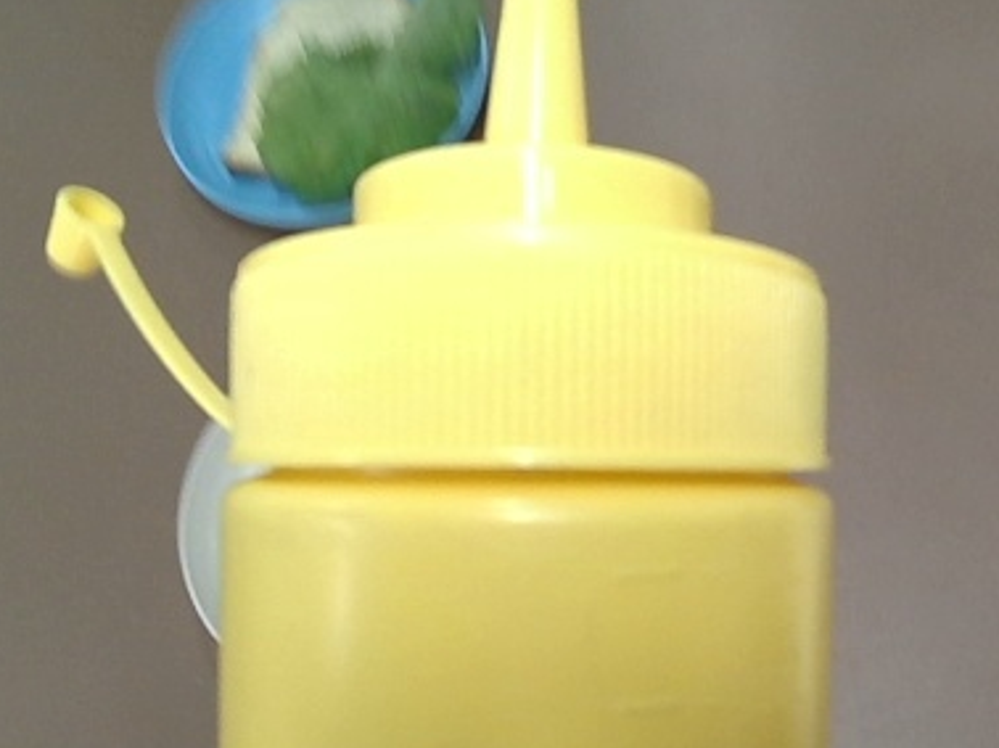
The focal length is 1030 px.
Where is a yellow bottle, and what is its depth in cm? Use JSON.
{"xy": [527, 651], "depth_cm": 7.7}
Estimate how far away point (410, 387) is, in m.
0.079
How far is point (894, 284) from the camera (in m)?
0.548
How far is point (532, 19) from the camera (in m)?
0.096
